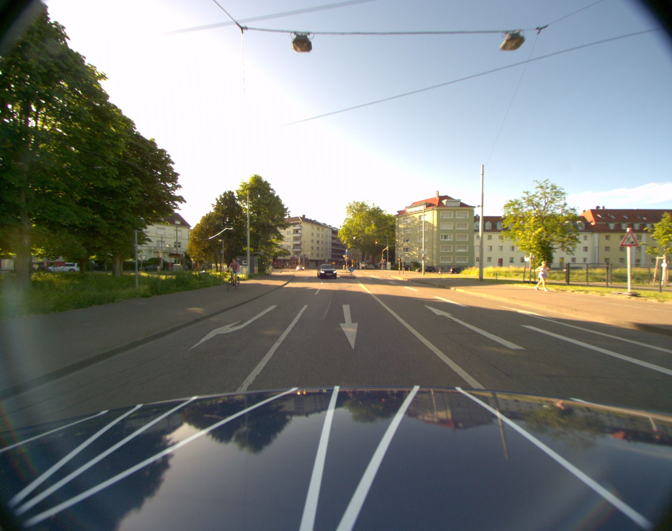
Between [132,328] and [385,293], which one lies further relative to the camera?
[385,293]

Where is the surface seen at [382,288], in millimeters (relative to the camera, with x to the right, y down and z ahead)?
(3497, 1590, 18467)

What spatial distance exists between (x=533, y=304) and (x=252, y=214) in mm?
31628

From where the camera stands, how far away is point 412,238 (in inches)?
2679

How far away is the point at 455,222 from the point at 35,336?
226 feet

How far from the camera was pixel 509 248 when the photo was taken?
202ft

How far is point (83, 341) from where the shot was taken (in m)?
5.17

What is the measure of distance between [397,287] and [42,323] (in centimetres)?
1853

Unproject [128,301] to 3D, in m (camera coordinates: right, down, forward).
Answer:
(-8.52, 1.38, 9.64)

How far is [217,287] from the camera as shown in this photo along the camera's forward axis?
54.1 feet

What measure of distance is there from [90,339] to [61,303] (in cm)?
375

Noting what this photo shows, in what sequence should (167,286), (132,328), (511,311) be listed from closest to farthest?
(132,328) < (511,311) < (167,286)

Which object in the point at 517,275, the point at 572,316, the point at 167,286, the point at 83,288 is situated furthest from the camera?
the point at 517,275

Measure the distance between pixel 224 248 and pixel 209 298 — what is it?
75.2 feet

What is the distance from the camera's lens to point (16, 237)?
11.0 meters

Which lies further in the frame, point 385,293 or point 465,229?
point 465,229

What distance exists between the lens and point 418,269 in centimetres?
5381

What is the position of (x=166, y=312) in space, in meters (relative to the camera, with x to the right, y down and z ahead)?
(-5.85, 1.53, 8.06)

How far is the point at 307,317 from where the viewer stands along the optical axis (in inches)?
306

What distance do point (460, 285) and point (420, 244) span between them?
4803cm

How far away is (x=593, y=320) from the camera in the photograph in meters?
7.71

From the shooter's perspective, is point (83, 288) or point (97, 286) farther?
point (97, 286)

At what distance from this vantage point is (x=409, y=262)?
68894 millimetres
